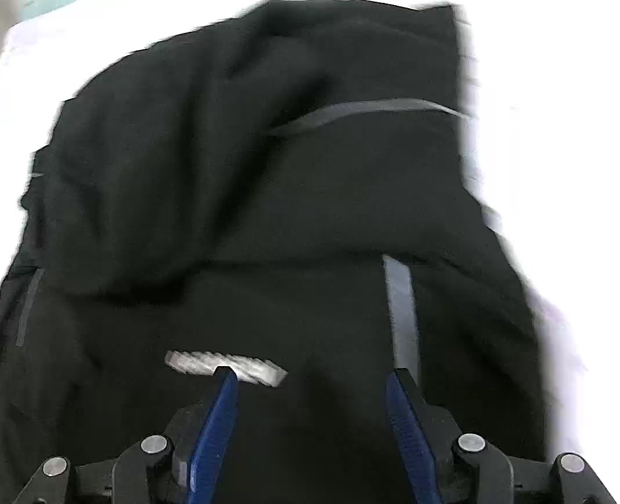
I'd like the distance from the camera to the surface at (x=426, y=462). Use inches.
Roughly 3 in.
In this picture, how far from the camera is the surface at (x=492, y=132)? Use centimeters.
Maybe 22 cm.
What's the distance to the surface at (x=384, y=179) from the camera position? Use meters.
Estimated at 0.20 m.
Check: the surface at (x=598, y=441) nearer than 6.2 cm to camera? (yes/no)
No.
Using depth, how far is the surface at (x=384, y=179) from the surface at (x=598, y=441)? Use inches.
8 in or so.
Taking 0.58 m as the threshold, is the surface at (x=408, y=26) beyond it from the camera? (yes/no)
No.
